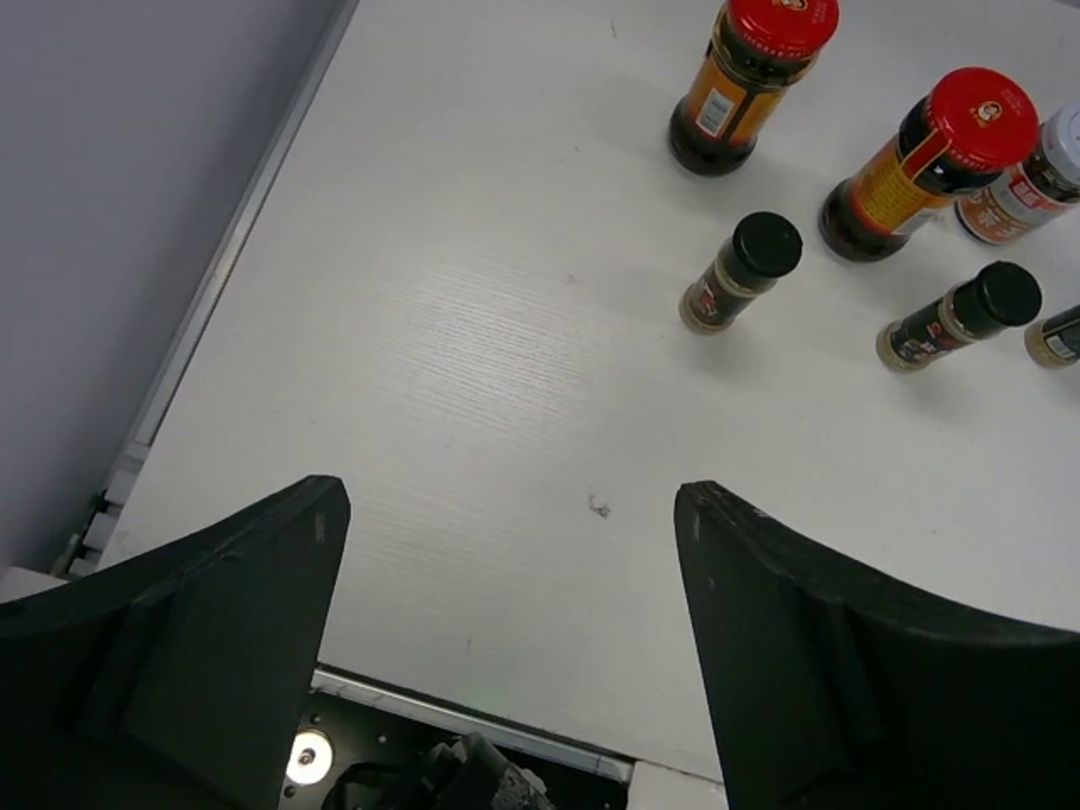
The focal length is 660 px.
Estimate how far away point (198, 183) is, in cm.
44.8
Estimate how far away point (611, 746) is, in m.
0.39
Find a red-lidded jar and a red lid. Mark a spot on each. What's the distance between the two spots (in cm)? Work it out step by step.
Red-lidded jar: pixel (972, 127), depth ≈ 36.3 cm
Red lid: pixel (788, 29), depth ≈ 36.1 cm
Difference across the image ≈ 11.6 cm
Depth difference = 36.3 − 36.1 = 0.2 cm
Total distance = √(difference across the image² + depth difference²) = √(11.6² + 0.2²) = 11.6 cm
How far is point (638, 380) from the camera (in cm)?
44.9
